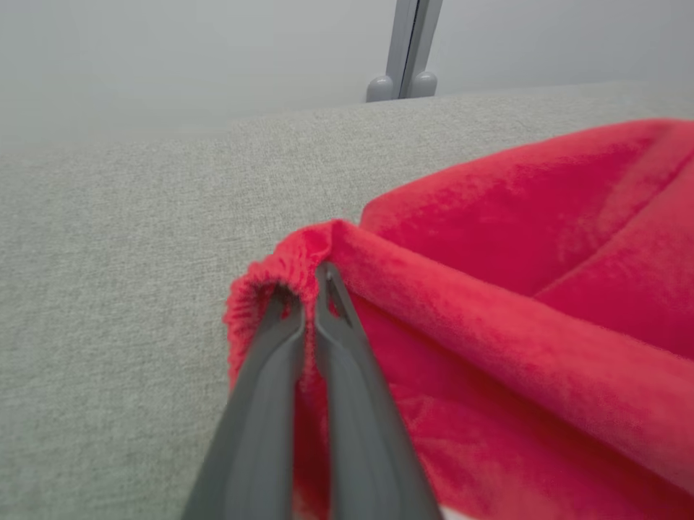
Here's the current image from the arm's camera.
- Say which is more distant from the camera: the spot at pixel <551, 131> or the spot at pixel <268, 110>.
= spot at pixel <268, 110>
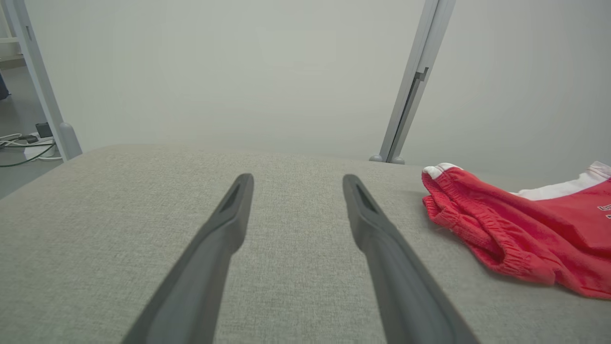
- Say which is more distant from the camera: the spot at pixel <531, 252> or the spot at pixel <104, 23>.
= spot at pixel <104, 23>
